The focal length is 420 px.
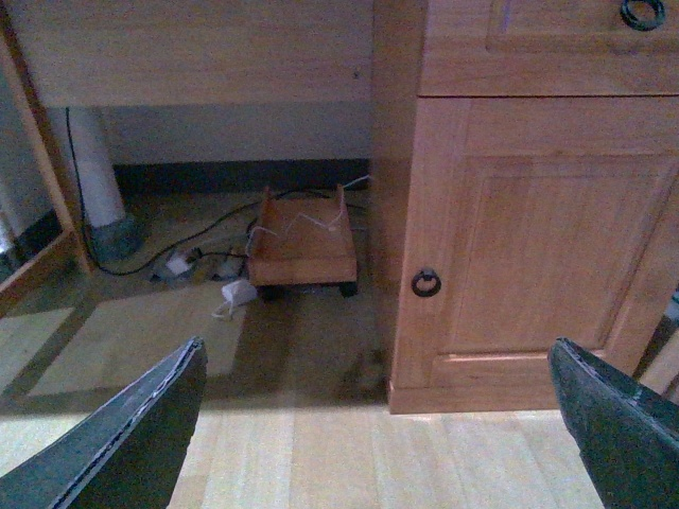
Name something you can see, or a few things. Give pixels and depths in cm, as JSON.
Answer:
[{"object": "cabinet door", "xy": [542, 255], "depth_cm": 56.9}]

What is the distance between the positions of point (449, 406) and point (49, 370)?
0.770 m

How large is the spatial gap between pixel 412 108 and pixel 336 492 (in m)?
0.539

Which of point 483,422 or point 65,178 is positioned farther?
point 65,178

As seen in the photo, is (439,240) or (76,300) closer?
(439,240)

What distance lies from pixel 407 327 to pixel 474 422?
0.244m

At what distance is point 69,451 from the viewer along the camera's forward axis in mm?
65

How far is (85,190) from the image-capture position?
110.8 cm

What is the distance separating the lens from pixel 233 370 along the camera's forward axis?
0.834 metres

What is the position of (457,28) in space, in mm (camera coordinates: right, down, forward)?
(118, -232, 419)

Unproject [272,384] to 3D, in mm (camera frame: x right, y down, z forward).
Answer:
(-128, 237, 800)

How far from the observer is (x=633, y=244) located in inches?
22.15

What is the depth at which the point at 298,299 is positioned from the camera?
1030 millimetres

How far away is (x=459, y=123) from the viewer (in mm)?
467

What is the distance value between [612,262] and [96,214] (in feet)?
3.940

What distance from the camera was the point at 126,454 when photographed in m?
0.070

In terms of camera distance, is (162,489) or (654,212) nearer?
(162,489)

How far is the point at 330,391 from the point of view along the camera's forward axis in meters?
0.782
